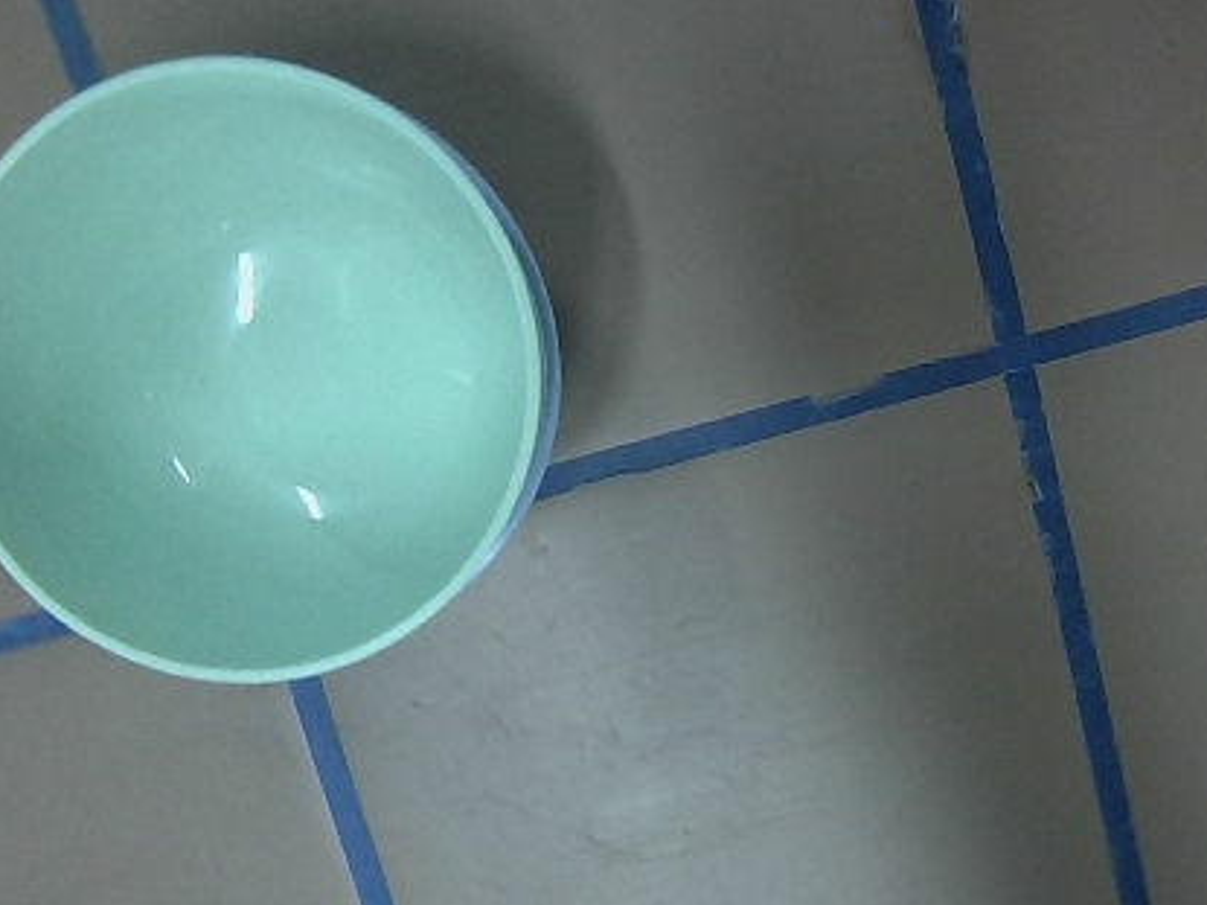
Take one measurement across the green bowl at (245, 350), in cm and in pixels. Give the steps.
Real size: about 14.7 cm
Edges: (15, 144), (459, 589)
Size in pixels = sqrt((459 - 15)^2 + (589 - 144)^2) = 629 px
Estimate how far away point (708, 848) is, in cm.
44.0
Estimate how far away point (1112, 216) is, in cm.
41.0
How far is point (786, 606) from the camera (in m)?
0.43
